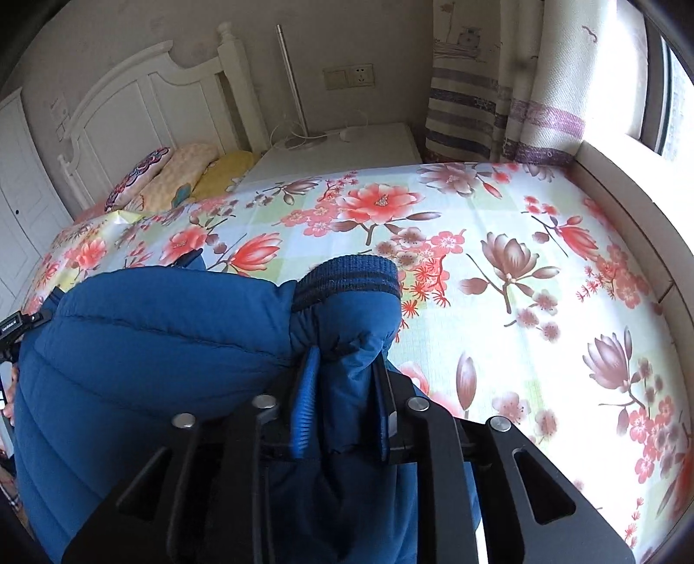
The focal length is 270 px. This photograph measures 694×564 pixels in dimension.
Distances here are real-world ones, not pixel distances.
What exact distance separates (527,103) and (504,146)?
0.080 m

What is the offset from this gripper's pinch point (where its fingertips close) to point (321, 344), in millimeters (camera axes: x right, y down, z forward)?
(-13, -11, -14)

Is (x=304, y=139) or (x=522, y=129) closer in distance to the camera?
(x=522, y=129)

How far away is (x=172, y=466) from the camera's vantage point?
0.147ft

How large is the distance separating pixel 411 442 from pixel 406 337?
95mm

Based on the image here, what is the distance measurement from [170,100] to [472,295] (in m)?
1.220

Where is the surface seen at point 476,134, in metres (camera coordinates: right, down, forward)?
(0.308, -0.368, 0.516)

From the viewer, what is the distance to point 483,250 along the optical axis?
19.4 centimetres

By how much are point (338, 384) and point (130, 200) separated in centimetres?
100.1

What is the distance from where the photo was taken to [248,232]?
0.846ft

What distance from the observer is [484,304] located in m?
0.163

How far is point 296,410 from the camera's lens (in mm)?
76

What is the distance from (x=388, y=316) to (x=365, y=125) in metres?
0.923

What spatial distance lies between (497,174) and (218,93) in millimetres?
983

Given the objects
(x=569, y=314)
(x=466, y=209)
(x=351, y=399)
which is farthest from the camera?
(x=466, y=209)

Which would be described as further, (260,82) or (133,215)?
(260,82)

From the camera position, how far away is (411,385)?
0.292ft

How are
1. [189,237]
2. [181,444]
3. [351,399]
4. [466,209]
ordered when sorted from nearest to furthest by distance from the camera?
1. [181,444]
2. [351,399]
3. [466,209]
4. [189,237]

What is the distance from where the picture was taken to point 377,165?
61.7 cm

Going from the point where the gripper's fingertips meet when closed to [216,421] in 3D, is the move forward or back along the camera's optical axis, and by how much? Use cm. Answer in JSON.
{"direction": "back", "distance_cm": 5.9}

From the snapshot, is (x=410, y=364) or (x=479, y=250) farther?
(x=479, y=250)

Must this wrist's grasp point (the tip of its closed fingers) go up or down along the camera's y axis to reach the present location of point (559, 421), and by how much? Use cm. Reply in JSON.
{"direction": "down", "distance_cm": 4.1}

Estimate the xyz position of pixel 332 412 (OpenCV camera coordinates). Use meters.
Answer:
(-0.006, 0.047, 0.092)

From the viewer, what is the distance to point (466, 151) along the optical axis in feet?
1.831

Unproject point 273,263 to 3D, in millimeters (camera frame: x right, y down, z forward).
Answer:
(-64, -20, 220)

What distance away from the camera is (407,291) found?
0.592ft

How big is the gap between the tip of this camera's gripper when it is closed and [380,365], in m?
0.033
